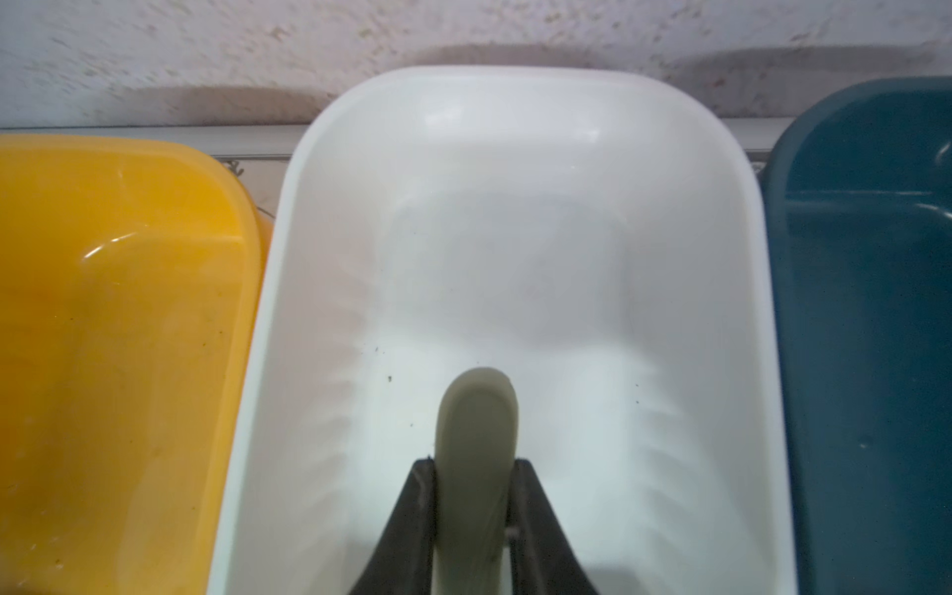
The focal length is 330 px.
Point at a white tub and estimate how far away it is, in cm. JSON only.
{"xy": [515, 128], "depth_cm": 14.9}
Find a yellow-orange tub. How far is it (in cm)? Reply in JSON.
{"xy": [128, 309], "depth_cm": 18.2}
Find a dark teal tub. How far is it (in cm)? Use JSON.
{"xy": [866, 309], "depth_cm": 16.1}
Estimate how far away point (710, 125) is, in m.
0.116
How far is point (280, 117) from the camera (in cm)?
22.5
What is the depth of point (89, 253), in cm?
18.5
